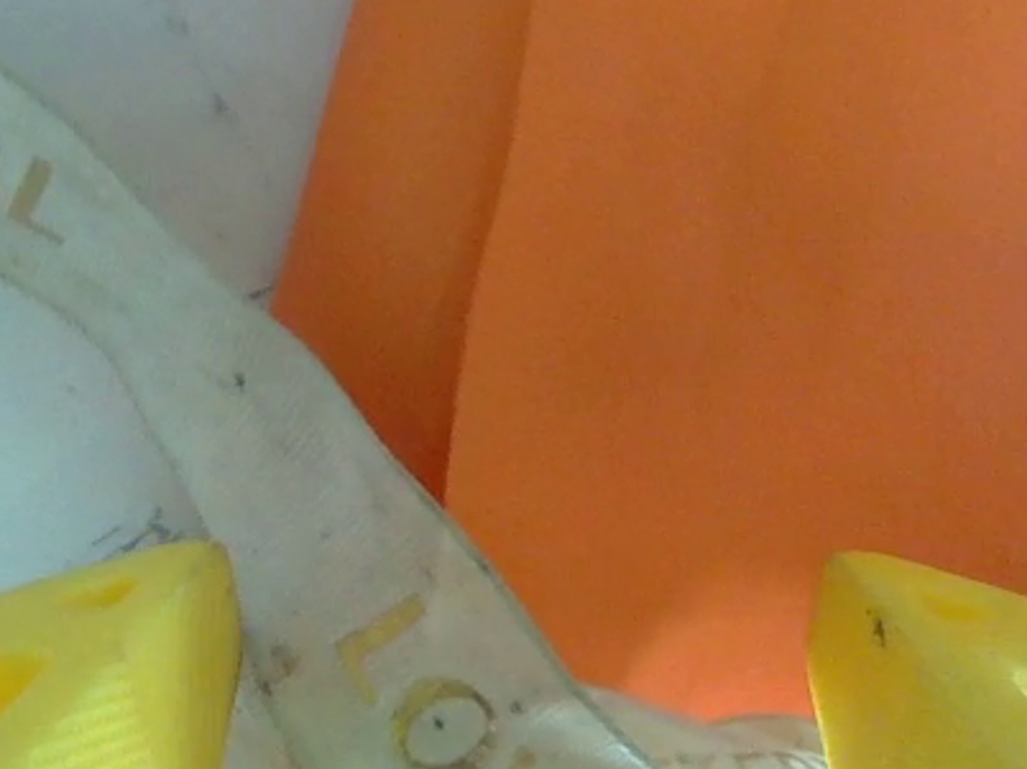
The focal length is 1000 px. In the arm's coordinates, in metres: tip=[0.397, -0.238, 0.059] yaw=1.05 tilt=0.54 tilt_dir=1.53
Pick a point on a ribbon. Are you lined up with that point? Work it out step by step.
Ribbon: at (394, 680)
Spot straight below the gripper: (526, 599)
Gap right in the picture ≈ -0.013 m
Gap up in the picture ≈ -0.006 m
Picture right, in the arm's axes = (cos(yaw), sin(yaw)) = (cos(1.05), sin(1.05)) = (0.498, 0.867)
Picture up, in the arm's axes = (-sin(yaw), cos(yaw)) = (-0.867, 0.498)
Move = gap right × picture right + gap up × picture up = -0.013 × (0.498, 0.867) + (-0.006) × (-0.867, 0.498) = (-0.001, -0.014) m
Goal = tip + move = (0.397, -0.238) + (-0.001, -0.014) = (0.396, -0.252) m
Distance to move = √((-0.001)² + (-0.014)²) = 0.014 m
Lined up (within 0.02 m)? 0.014 < 0.02, so yes
